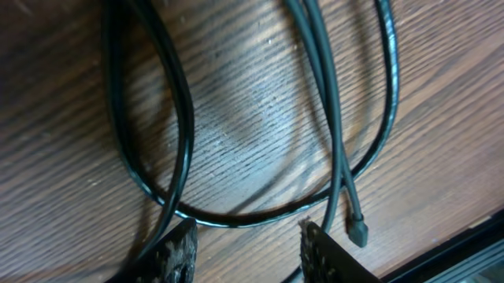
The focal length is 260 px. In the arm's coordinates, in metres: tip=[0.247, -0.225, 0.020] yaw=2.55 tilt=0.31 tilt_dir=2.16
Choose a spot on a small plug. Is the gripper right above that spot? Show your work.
Small plug: at (357, 228)
Spot straight below the gripper: (232, 180)
Error right in the image ≈ 0.081 m
Error up in the image ≈ -0.059 m
Image right, in the arm's axes = (cos(yaw), sin(yaw)) = (cos(2.55), sin(2.55)) = (-0.830, 0.558)
Image up, in the arm's axes = (-sin(yaw), cos(yaw)) = (-0.558, -0.830)
Move = error right × image right + error up × image up = 0.081 × (-0.830, 0.558) + (-0.059) × (-0.558, -0.830) = (-0.034, 0.094) m
New position = tip + move = (0.247, -0.225) + (-0.034, 0.094) = (0.213, -0.131) m
Distance to move = √((-0.034)² + 0.094²) = 0.100 m
Lined up (within 0.02 m)? 0.100 ≥ 0.02, so no
